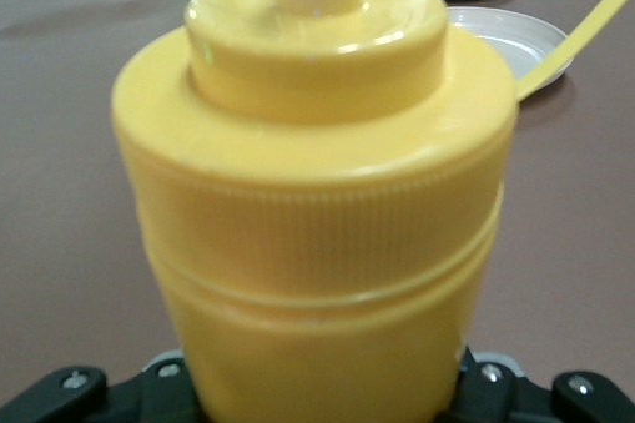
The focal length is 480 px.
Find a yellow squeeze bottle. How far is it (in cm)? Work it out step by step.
Location: (313, 132)
Opposite edges: (121, 148), (507, 148)
Size in pixels = 507 - 121 = 386 px
Actual size ≈ 5.2 cm
Distance = focal length * actual size / size in pixels = 480 * 5.2 / 386 = 6.5 cm
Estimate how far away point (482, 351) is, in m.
0.230
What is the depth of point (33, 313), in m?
0.254
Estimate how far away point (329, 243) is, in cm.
6.1
